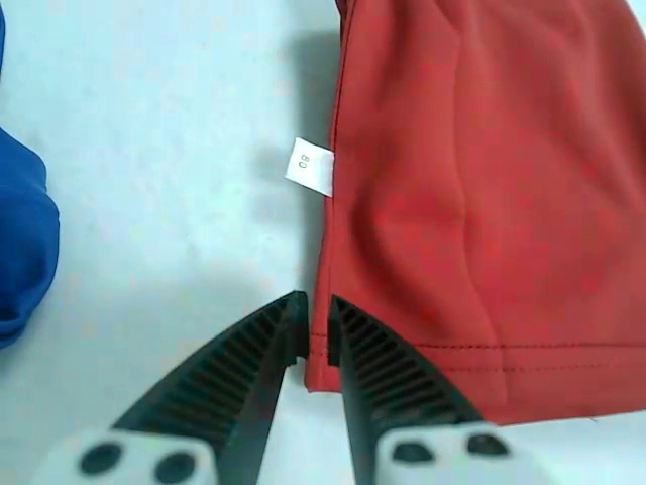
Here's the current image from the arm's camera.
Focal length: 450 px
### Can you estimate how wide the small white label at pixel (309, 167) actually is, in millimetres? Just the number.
15

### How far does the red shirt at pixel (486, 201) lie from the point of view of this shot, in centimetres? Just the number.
16

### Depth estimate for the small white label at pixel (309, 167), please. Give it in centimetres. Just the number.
15

